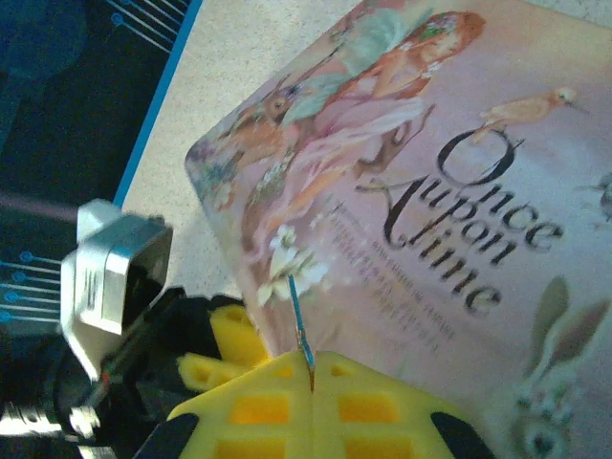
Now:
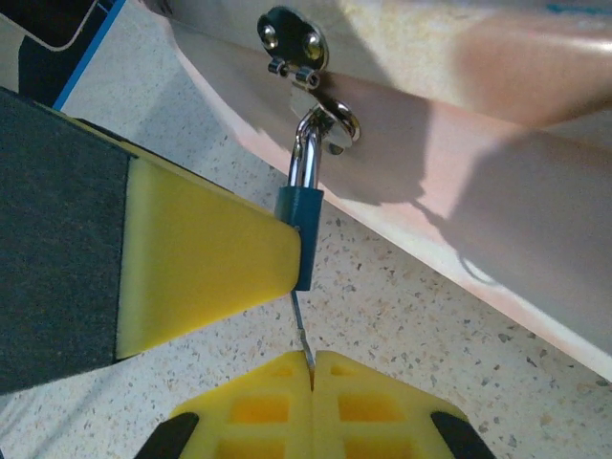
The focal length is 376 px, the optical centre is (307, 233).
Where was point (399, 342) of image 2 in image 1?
hidden
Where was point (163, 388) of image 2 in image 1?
hidden
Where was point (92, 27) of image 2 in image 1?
[158, 68]
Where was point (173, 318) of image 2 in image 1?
out of view
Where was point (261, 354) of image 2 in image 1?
hidden
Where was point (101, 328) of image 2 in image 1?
out of view
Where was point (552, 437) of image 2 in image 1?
out of view
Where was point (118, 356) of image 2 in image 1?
out of view
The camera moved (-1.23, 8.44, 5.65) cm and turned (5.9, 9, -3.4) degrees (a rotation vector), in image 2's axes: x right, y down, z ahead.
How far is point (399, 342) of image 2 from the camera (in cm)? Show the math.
Match in image 1: hidden, so can't triangulate
Depth ~ 16.6 cm
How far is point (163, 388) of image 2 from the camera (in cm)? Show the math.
Match in image 1: hidden, so can't triangulate
Depth ~ 23.0 cm
